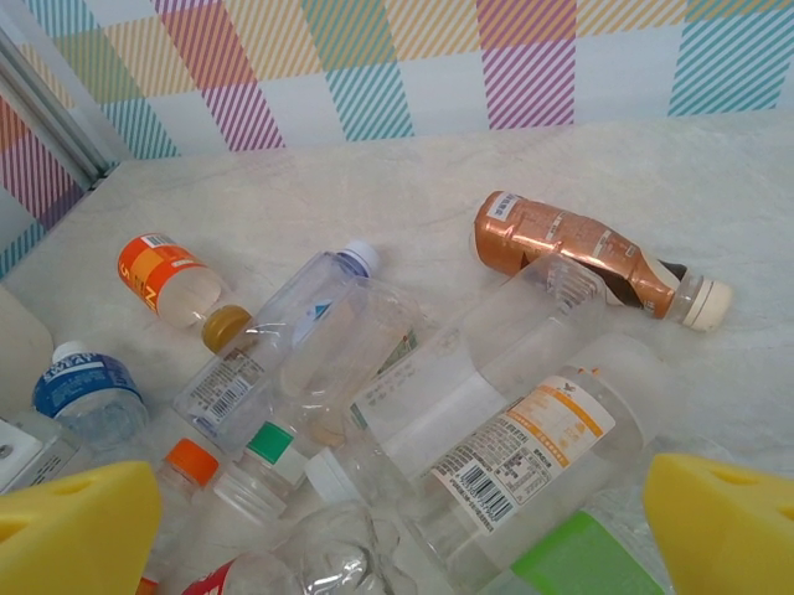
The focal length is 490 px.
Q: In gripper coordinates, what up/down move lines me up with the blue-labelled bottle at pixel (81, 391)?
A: The gripper should go 0.128 m down.
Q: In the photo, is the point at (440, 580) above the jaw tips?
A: No.
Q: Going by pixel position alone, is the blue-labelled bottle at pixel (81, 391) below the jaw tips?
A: No.
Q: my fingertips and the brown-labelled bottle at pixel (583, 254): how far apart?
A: The gap is 0.254 m.
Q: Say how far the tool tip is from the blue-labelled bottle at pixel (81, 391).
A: I estimate 0.317 m.
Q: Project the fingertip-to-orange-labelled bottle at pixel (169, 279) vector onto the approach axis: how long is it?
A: That'd be 0.287 m.
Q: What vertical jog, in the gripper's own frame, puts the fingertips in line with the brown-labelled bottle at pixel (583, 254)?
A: Go 0.038 m down.
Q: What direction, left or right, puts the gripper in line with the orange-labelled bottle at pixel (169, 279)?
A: Left, no doubt.
